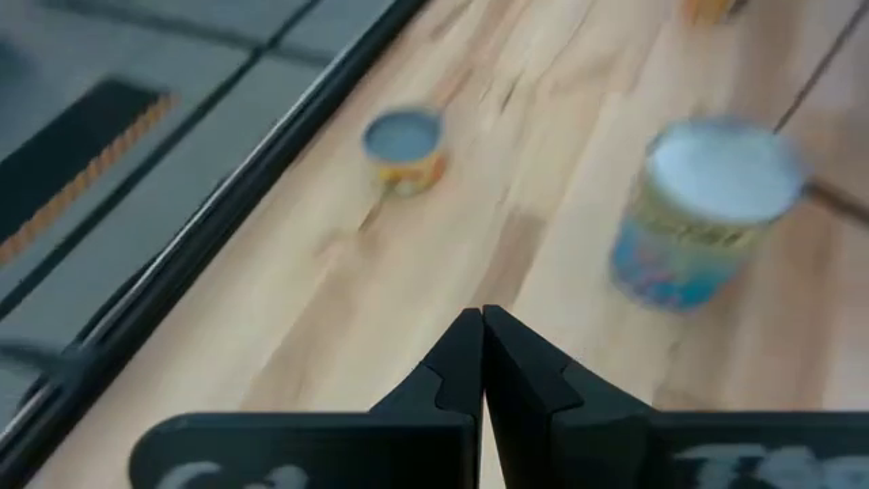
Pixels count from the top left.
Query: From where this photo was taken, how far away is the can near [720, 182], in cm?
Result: 20.4 centimeters
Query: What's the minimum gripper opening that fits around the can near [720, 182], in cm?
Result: 6.4 centimeters
